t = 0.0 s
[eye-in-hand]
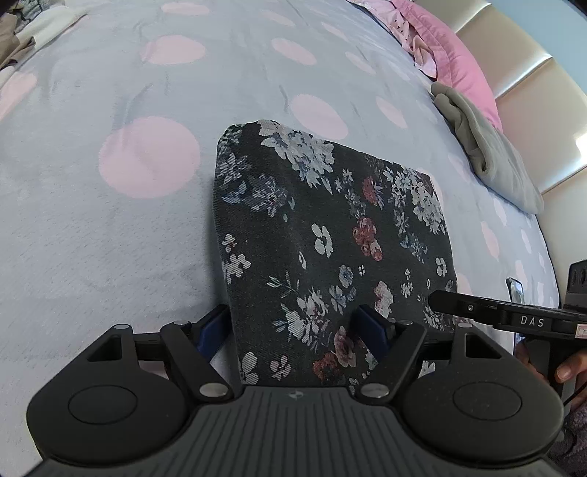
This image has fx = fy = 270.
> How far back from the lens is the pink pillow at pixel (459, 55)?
59.8 centimetres
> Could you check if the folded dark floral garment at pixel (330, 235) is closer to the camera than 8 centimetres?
Nope
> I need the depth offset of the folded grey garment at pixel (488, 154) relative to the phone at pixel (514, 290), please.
5.9 centimetres
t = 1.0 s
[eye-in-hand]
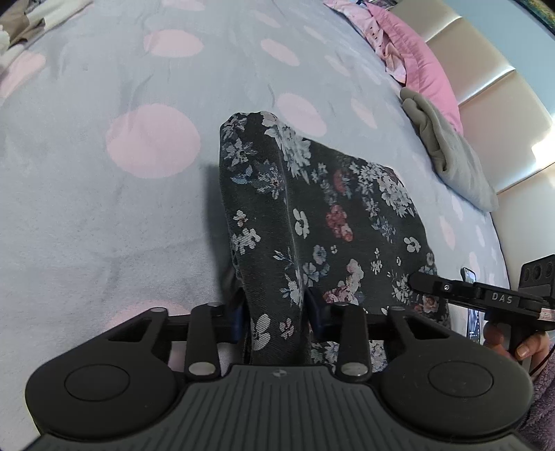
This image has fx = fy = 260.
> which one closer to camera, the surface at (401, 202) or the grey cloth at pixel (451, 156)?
The surface at (401, 202)
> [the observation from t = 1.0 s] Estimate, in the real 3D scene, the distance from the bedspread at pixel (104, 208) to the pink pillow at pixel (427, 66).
99.9 centimetres
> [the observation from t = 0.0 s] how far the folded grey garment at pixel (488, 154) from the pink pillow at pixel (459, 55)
50.2 centimetres
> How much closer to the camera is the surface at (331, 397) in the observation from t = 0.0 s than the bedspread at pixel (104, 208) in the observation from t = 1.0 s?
7.3 centimetres
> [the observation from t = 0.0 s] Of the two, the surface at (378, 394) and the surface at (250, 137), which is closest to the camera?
The surface at (378, 394)
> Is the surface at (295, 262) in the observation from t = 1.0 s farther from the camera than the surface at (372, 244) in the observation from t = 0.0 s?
Nope
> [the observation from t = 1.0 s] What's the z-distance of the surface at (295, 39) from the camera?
38.0 centimetres
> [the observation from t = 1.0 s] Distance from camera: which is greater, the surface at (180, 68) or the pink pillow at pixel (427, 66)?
The pink pillow at pixel (427, 66)
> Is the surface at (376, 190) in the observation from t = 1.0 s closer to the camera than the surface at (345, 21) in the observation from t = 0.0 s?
Yep
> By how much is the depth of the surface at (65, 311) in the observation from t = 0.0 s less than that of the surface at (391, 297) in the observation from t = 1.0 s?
9.2 centimetres
